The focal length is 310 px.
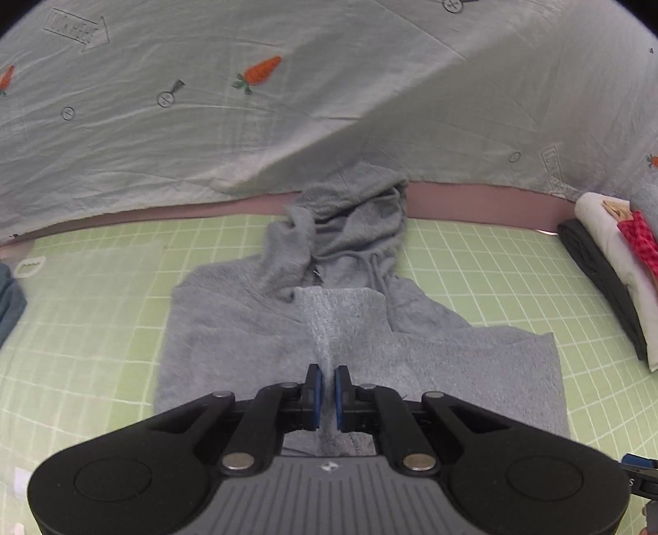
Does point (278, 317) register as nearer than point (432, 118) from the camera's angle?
Yes

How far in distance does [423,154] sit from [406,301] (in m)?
0.261

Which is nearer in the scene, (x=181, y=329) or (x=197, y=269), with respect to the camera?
(x=181, y=329)

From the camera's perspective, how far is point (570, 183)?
1.539 feet

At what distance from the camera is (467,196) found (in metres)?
0.485

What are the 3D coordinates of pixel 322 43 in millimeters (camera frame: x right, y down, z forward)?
(-8, -319, 286)

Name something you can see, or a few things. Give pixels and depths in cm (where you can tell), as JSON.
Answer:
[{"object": "carrot-print sheet", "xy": [288, 103], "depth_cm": 35.3}, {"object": "blue garment", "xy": [8, 305]}, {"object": "grey hoodie", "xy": [230, 329], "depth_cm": 28.7}, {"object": "green grid mat", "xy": [494, 280], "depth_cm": 40.3}]

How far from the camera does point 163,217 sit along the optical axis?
1.484ft

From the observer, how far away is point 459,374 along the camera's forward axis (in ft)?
0.887

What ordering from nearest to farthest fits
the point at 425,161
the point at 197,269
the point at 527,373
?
the point at 527,373
the point at 197,269
the point at 425,161

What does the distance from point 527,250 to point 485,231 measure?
0.090m

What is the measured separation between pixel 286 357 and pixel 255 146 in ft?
1.010

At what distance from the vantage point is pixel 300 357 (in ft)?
0.934

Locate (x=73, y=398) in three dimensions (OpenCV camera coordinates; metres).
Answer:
(-0.279, 0.109, 0.235)

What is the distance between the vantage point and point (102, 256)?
386 mm

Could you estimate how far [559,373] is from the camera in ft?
0.916

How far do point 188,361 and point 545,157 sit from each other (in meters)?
0.657

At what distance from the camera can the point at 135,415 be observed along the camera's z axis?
23.8cm
